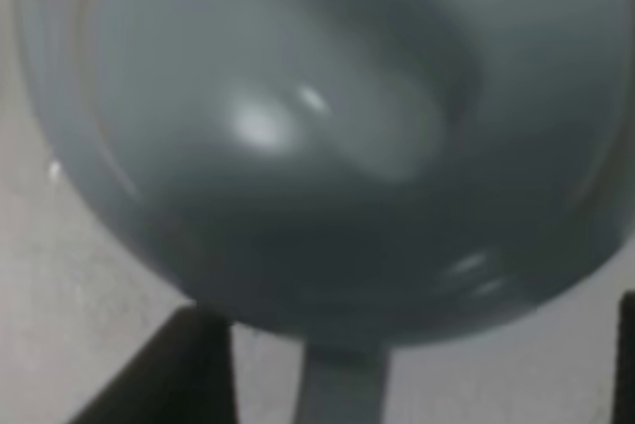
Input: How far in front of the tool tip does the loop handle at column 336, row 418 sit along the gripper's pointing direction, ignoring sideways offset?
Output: ~3.7 centimeters.
